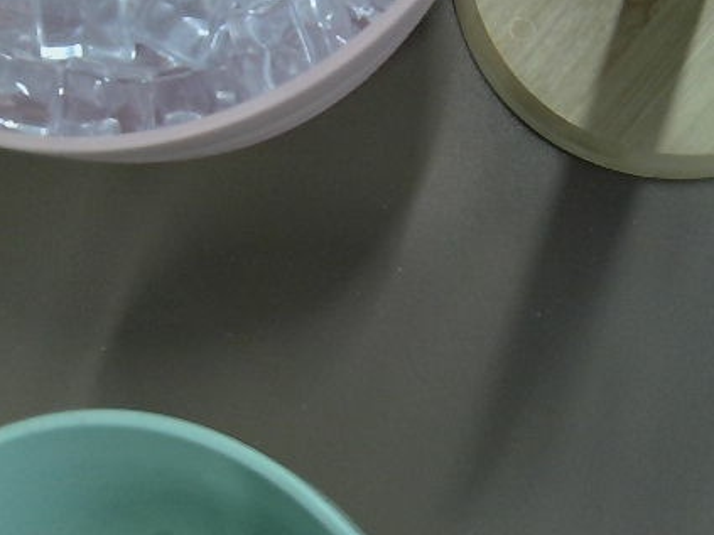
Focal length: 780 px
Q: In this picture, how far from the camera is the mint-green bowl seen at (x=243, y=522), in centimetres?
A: That's 19.0 cm.
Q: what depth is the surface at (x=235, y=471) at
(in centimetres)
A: 18.4 cm from the camera.
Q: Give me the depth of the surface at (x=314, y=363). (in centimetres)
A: 26.3 cm, roughly.
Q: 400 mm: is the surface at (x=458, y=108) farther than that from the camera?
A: no
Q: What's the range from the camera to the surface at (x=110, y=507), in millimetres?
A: 186 mm, roughly.
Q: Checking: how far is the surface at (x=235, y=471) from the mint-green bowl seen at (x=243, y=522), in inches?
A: My estimate is 0.6 in.
